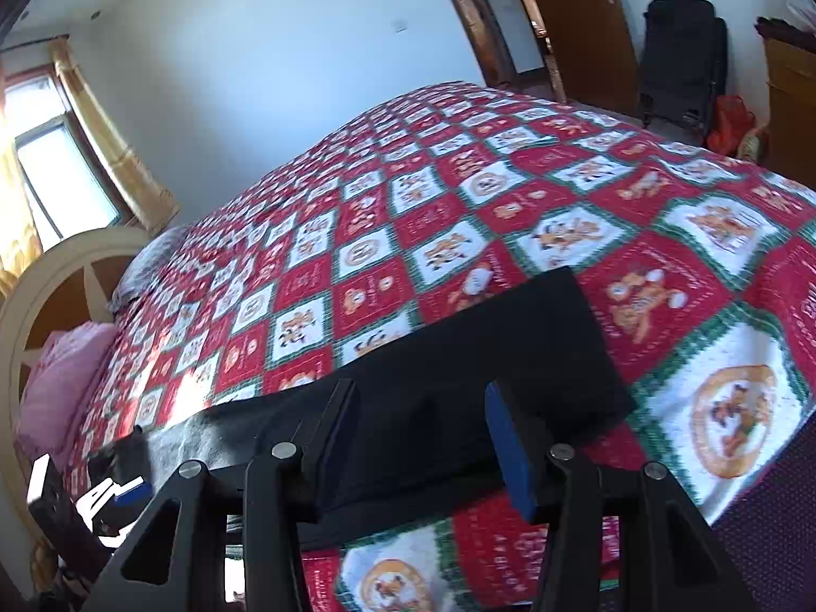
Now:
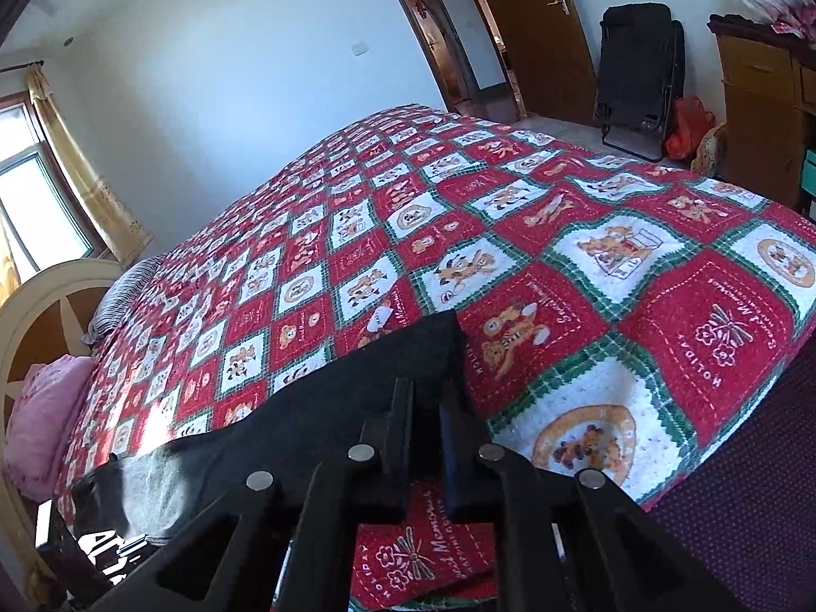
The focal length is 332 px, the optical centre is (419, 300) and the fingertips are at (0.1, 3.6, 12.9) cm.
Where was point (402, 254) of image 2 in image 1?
[486, 219]
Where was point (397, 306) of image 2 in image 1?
[496, 269]
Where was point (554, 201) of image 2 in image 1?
[646, 177]
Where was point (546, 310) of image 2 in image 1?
[675, 276]
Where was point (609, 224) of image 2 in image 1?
[706, 204]
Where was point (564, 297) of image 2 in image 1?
[690, 265]
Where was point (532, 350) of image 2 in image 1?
[670, 313]
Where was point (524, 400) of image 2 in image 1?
[675, 361]
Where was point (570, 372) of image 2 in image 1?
[711, 335]
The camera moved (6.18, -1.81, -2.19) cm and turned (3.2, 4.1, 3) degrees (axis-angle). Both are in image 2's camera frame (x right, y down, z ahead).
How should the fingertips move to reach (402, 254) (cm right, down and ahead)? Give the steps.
Same point in image 1: (486, 219)
Lens distortion: small
With the camera's turn undone = (486, 219) rotated by (-3.2, -4.1, -3) degrees = (457, 237)
Shift in x = 457 - 402 = 55 px
Pixels from centre = 457 - 419 = 38 px
Depth = (focal length · move right - pixels from centre · move ahead) / shift = (332 · 6.18 - 38 · (-2.19)) / 55 = (2051.76 - (-83.22)) / 55 = 2134.98 / 55 = 38.8 cm
Right of the camera = (x - centre x) · depth / focal length = (402 - 419) · 38.8 / 332 = -2.0 cm
Down from the camera = (y - centre y) · depth / focal length = (254 - 300) · 38.8 / 332 = -5.4 cm
From the fingertips = (right, down, depth) - fingertips = (-2.0, -5.4, 38.8) - (0.1, 3.6, 12.9) = (-2.1, -9.0, 25.9) cm
Would the fingertips close on that exact spot? no
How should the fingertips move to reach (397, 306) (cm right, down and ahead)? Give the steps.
Same point in image 1: (496, 269)
Lens distortion: small
With the camera's turn undone = (496, 269) rotated by (-3.2, -4.1, -3) degrees = (470, 285)
Shift in x = 470 - 397 = 73 px
Pixels from centre = 470 - 419 = 51 px
Depth = (focal length · move right - pixels from centre · move ahead) / shift = (332 · 6.18 - 51 · (-2.19)) / 73 = (2051.76 - (-111.69)) / 73 = 2163.45 / 73 = 29.6 cm
Right of the camera = (x - centre x) · depth / focal length = (397 - 419) · 29.6 / 332 = -2.0 cm
Down from the camera = (y - centre y) · depth / focal length = (306 - 300) · 29.6 / 332 = 0.5 cm
From the fingertips = (right, down, depth) - fingertips = (-2.0, 0.5, 29.6) - (0.1, 3.6, 12.9) = (-2.1, -3.1, 16.7) cm
Would the fingertips close on that exact spot? no
